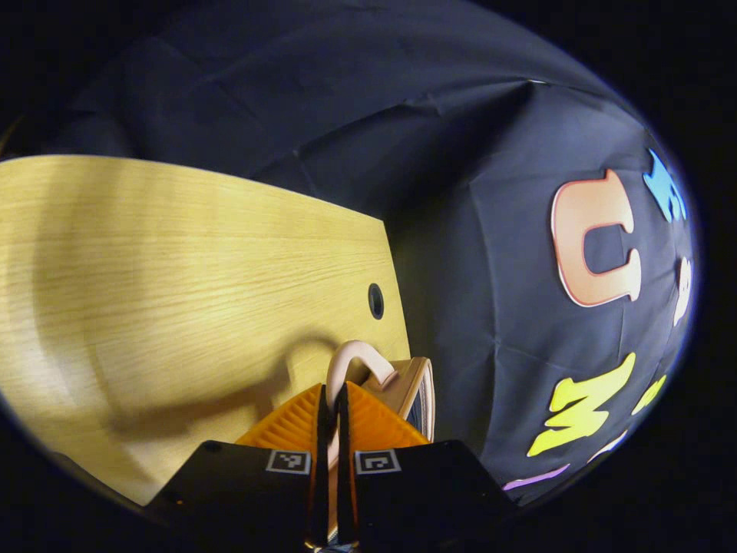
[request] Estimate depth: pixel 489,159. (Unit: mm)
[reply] Roughly 328 millimetres from the viewpoint.
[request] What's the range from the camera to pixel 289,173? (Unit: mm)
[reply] I'd estimate 437 millimetres.
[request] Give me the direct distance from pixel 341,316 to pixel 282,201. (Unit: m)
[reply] I get 0.128 metres.
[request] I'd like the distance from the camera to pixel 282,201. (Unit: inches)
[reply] Maybe 6.8 inches.
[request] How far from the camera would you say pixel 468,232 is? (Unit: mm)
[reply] Pixel 468,232 sits about 368 millimetres away.
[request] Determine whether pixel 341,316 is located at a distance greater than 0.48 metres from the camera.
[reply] Nope
